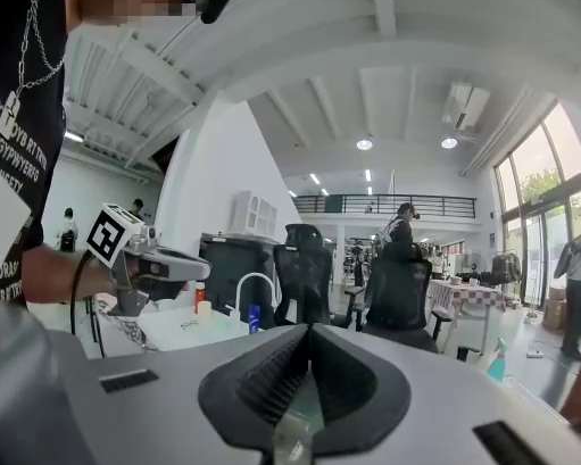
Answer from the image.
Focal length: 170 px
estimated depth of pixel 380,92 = 4076 mm
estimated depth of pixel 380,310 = 1218 mm
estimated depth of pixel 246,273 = 1222 mm
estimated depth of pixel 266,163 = 3593 mm
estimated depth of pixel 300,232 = 1100 mm
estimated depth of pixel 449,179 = 4816 mm
